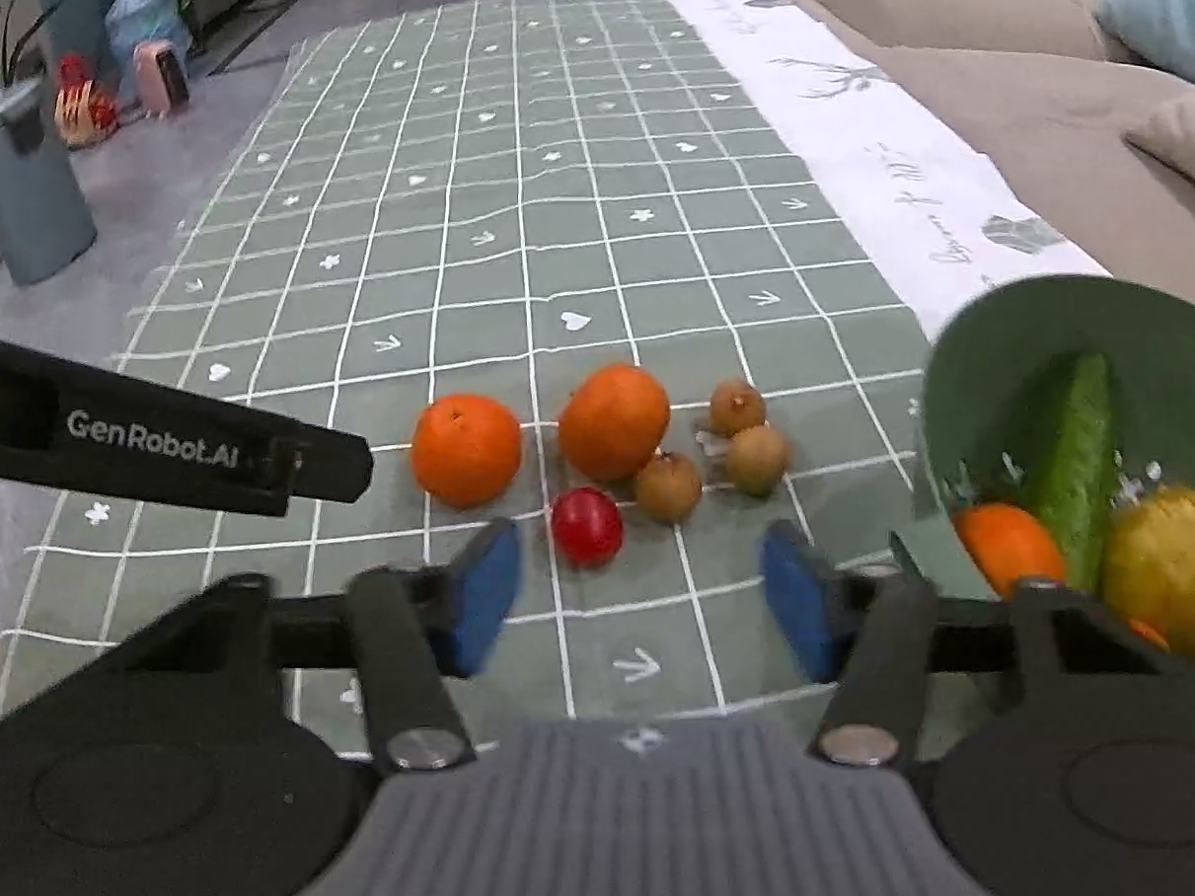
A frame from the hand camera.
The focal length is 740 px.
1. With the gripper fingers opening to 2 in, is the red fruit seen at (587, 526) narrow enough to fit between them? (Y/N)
Y
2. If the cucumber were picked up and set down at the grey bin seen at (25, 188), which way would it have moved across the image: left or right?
left
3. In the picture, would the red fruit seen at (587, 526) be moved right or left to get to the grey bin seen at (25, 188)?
left
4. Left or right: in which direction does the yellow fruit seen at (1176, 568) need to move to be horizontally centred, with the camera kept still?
left
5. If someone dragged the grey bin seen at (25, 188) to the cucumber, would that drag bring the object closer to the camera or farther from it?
closer
